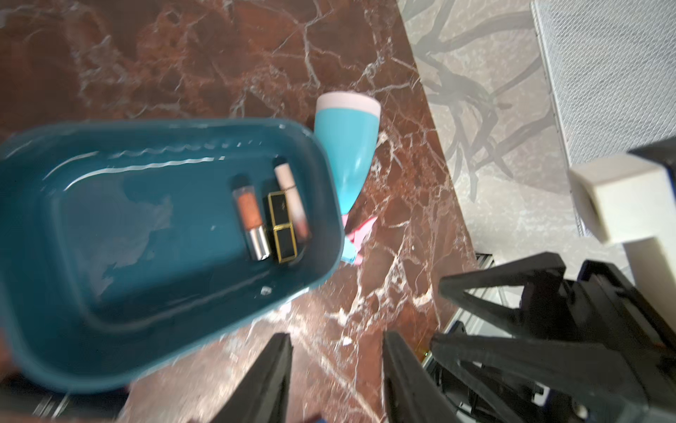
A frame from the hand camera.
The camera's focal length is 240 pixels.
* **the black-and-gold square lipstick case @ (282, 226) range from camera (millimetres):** 273
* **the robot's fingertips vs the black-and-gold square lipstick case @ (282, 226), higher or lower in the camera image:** lower
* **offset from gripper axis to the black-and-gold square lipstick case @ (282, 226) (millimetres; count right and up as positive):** -62, -51
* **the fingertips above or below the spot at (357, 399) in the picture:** above
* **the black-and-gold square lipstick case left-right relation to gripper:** left
